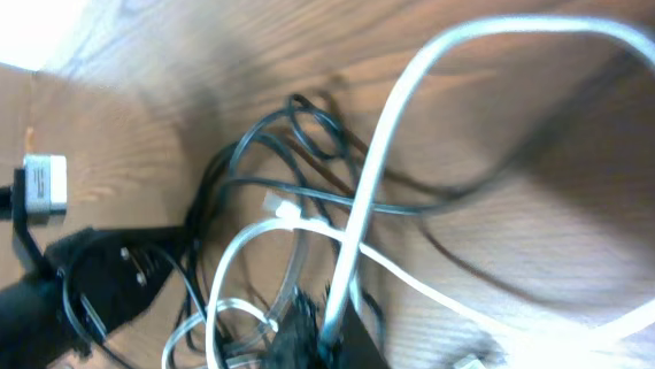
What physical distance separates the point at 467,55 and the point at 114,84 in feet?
1.537

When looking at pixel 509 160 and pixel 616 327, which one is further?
pixel 509 160

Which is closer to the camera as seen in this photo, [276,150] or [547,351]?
[547,351]

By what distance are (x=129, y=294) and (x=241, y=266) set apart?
80 millimetres

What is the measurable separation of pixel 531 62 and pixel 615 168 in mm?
55

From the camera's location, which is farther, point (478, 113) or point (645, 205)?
point (478, 113)

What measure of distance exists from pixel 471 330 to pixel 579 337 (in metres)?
0.041

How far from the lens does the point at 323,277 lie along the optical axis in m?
0.231

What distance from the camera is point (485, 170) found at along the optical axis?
0.176m

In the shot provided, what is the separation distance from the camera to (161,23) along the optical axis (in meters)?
0.407

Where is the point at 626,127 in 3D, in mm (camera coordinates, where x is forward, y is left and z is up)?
(145, -112, 22)

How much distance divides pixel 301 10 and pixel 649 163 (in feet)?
0.707

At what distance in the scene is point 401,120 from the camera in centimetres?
20.5

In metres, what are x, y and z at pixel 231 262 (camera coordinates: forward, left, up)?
(0.292, 0.077, -0.062)

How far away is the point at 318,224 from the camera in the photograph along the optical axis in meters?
0.232

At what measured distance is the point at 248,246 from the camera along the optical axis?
11.03 inches

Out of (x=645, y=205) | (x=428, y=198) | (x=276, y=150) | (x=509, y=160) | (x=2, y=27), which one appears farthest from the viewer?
(x=2, y=27)

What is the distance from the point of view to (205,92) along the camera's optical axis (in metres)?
0.337

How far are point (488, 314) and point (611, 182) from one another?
73 millimetres

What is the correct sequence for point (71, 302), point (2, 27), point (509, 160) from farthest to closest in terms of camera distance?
point (2, 27) > point (71, 302) > point (509, 160)

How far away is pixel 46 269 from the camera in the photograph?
218 mm

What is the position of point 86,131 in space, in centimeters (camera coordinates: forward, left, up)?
(54.4, 36.5, 8.0)

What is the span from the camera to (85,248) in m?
0.224
